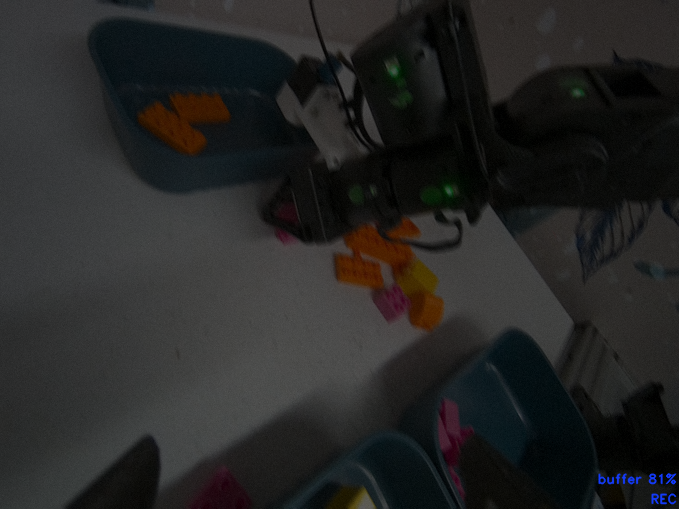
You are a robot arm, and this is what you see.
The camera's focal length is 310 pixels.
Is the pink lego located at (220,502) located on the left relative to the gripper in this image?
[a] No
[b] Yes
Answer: [b] Yes
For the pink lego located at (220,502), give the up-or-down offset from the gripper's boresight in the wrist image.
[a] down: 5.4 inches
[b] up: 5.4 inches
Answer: [a] down: 5.4 inches
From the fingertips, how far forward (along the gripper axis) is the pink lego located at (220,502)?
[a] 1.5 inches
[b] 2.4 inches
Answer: [b] 2.4 inches
